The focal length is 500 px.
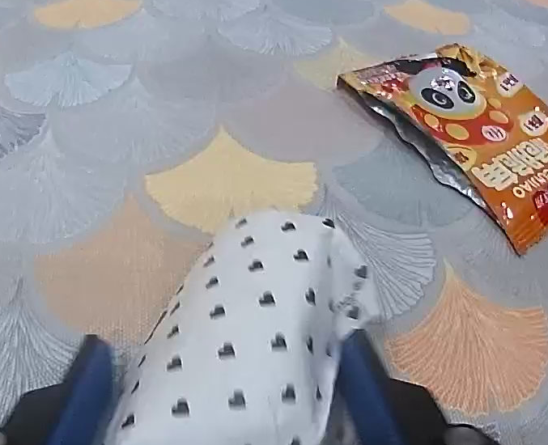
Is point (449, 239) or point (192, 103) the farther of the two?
point (192, 103)

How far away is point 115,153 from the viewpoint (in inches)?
6.74

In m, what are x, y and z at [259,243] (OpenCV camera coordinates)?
(-0.003, 0.005, 0.118)

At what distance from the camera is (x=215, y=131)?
0.602ft

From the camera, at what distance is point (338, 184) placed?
0.17 metres

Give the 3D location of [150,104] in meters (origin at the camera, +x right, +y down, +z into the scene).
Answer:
(-0.048, -0.047, 0.190)

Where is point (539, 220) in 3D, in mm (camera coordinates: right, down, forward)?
(99, -1, 168)

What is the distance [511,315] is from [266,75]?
0.456 ft

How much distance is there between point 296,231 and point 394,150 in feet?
0.28

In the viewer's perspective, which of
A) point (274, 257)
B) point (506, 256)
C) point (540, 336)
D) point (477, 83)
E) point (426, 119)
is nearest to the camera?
point (274, 257)

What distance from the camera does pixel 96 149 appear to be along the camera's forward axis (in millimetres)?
171

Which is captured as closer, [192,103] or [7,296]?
[7,296]

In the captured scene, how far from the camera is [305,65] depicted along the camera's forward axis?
0.22m

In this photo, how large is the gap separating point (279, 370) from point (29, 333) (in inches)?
2.92

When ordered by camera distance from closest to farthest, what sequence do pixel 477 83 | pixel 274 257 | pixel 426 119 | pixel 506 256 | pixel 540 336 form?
1. pixel 274 257
2. pixel 540 336
3. pixel 506 256
4. pixel 426 119
5. pixel 477 83

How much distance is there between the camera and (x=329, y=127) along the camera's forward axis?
19.3 centimetres

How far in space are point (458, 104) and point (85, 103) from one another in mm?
157

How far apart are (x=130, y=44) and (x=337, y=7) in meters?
0.12

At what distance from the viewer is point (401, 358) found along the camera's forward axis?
0.13 meters

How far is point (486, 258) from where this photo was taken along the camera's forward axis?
0.16 metres

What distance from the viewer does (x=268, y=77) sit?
21.1 cm

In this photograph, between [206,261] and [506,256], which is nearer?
[206,261]

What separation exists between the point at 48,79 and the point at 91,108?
3.2 cm
